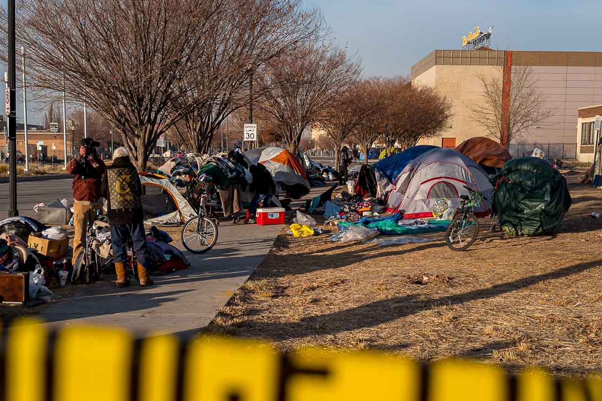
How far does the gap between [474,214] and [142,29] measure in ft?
31.4

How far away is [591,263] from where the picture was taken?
499 inches

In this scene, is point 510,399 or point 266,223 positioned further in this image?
point 266,223

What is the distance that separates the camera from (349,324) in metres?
7.81

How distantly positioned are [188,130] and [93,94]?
8.28m

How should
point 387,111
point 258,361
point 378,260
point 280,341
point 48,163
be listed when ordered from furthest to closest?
1. point 48,163
2. point 387,111
3. point 378,260
4. point 280,341
5. point 258,361

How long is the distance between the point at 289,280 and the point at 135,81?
10993 millimetres

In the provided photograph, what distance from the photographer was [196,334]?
22.3 ft

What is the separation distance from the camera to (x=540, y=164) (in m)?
16.5

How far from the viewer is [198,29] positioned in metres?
20.2

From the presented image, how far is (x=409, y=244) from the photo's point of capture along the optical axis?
1544 centimetres

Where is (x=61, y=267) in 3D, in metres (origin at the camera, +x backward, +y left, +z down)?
(-9.93, 3.22, 0.89)

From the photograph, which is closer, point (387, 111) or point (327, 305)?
point (327, 305)

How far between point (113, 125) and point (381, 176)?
7801mm

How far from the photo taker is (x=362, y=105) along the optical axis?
51634 millimetres

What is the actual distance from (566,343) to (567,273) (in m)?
4.81

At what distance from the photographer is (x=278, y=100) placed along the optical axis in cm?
3655

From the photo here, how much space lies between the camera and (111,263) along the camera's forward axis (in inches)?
396

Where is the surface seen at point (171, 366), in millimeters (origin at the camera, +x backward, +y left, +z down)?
(-776, 136, 175)

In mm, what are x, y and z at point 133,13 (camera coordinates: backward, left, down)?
(-19323, 4252, -4722)

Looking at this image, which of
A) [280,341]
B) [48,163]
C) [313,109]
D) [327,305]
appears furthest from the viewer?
[48,163]

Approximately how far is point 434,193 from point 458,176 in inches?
45.4

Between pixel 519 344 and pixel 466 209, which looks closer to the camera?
pixel 519 344
